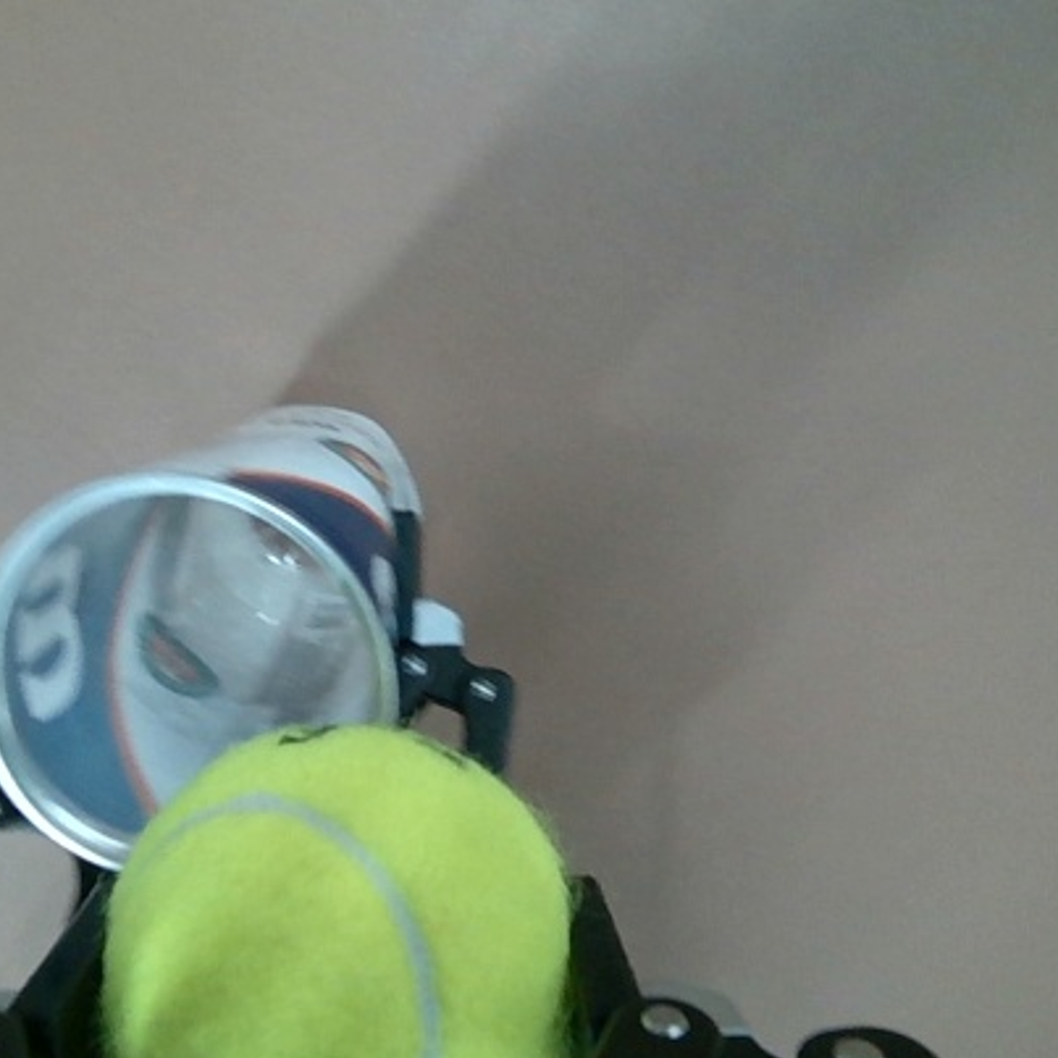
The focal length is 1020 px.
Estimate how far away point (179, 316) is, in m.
0.37
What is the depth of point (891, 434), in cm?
36.3
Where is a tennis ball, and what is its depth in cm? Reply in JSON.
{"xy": [342, 954], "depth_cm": 11.6}
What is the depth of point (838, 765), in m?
0.41
